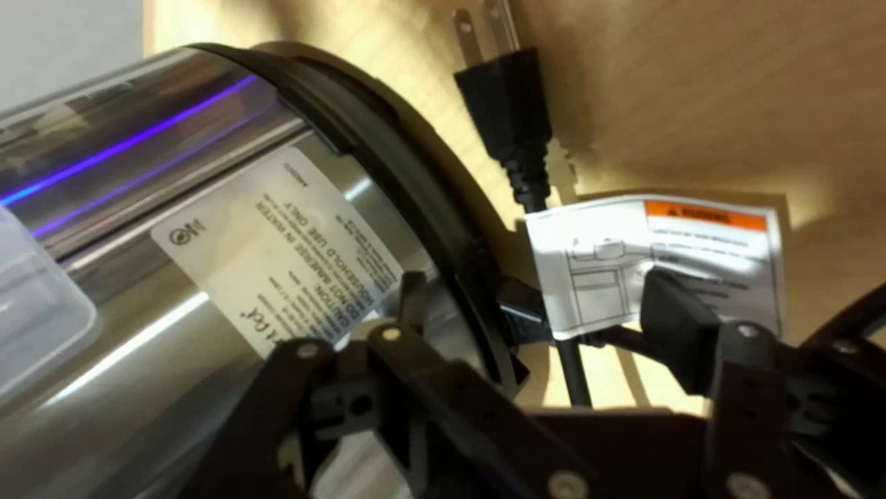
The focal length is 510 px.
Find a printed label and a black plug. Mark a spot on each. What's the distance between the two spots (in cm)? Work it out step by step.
Printed label: pixel (283, 243), depth ≈ 15.9 cm
Black plug: pixel (509, 100), depth ≈ 15.9 cm
Offset in the image plane ≈ 8.4 cm
Depth offset = 15.9 − 15.9 = 0.0 cm
Straight-line distance = √(offset in the image plane² + depth offset²) = √(8.4² + 0.0²) = 8.4 cm
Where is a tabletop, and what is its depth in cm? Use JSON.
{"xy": [727, 104], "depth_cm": 13.7}
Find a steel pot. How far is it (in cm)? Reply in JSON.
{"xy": [165, 305], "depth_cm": 13.9}
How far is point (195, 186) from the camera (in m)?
0.157
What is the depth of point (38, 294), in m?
0.122
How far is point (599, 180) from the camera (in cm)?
17.8
